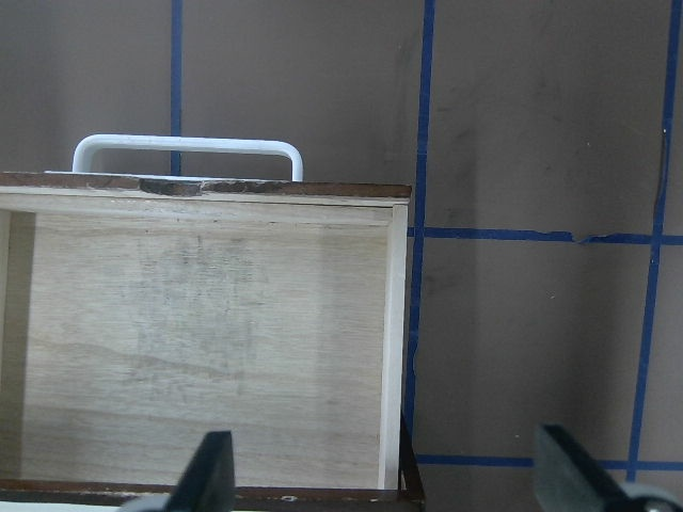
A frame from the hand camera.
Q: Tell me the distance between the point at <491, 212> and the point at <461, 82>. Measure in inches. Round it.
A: That's roughly 5 in.
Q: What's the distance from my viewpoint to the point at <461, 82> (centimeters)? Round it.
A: It's roughly 48 cm from the lens.
